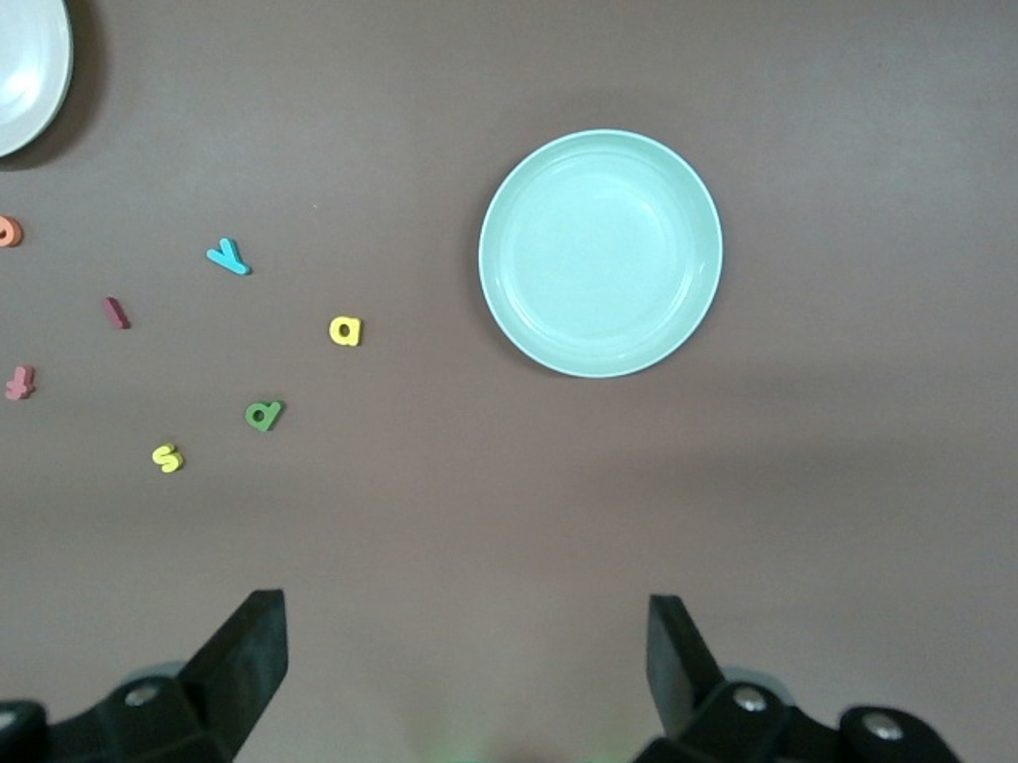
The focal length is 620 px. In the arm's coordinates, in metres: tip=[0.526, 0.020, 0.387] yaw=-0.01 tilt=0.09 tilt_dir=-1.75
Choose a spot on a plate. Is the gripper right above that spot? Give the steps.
Plate: at (602, 229)
Spot straight below the gripper: (503, 361)
Error right in the image ≈ 0.085 m
Error up in the image ≈ 0.112 m
Image right, in the arm's axes = (cos(yaw), sin(yaw)) = (cos(-0.01), sin(-0.01)) = (1.000, -0.010)
Image up, in the arm's axes = (-sin(yaw), cos(yaw)) = (0.010, 1.000)
Move = error right * image right + error up * image up = 0.085 * (1.000, -0.010) + 0.112 * (0.010, 1.000) = (0.086, 0.111) m
Goal = tip + move = (0.526, 0.020) + (0.086, 0.111) = (0.612, 0.131) m
Distance to move = sqrt(0.086^2 + 0.111^2) = 0.140 m
Lined up (within 0.02 m)? 0.140 >= 0.02, so no
